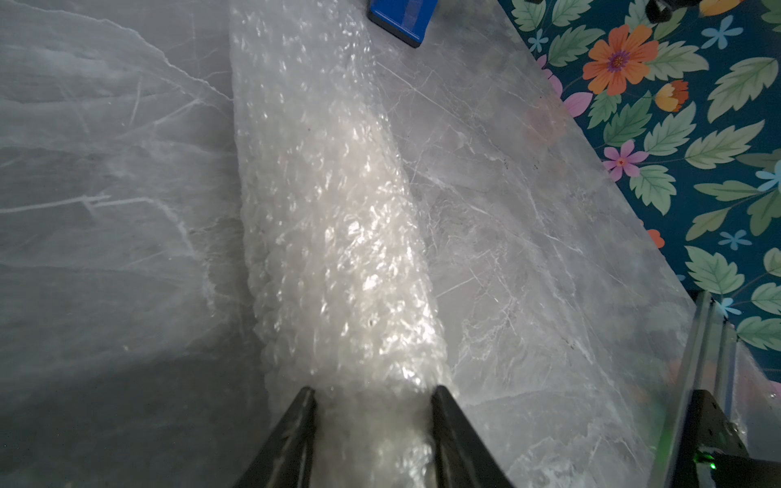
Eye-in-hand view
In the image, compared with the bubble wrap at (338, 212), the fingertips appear lower.
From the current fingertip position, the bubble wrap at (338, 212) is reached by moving 1.5 cm left, 5.2 cm up and 3.4 cm forward.
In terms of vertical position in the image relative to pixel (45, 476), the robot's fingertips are further up.
